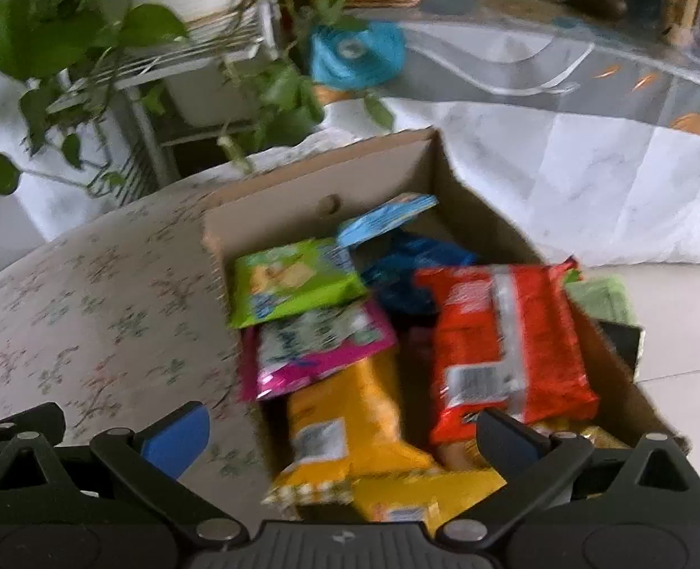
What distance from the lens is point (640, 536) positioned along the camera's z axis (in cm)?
4.3

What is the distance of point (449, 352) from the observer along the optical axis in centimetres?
20.6

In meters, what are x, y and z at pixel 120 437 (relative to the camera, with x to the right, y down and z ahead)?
(-0.053, 0.035, 0.081)

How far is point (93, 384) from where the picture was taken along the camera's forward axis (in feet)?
0.93

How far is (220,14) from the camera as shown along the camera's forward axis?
34.1 centimetres

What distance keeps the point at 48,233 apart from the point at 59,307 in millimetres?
128

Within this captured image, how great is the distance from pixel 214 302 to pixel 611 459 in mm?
310

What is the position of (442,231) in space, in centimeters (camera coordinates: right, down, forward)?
(7.8, -4.5, 34.6)

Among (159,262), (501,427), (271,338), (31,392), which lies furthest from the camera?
(159,262)

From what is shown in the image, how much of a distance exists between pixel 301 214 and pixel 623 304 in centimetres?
40.5

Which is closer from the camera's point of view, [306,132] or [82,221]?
[306,132]

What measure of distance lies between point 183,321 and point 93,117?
0.22 m

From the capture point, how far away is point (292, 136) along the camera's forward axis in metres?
0.41

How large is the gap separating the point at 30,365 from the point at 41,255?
6.79 inches

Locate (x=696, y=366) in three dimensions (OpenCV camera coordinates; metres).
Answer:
(0.620, 0.134, 0.546)

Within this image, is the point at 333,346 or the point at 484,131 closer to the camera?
the point at 333,346

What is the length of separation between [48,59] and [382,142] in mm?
282

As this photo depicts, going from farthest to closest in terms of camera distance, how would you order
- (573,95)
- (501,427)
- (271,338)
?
(573,95) → (271,338) → (501,427)

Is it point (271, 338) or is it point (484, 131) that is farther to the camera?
point (484, 131)

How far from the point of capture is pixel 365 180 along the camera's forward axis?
1.049 feet

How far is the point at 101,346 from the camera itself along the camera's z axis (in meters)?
0.31

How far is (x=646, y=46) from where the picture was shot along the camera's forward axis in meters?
0.41

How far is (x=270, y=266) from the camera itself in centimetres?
26.8
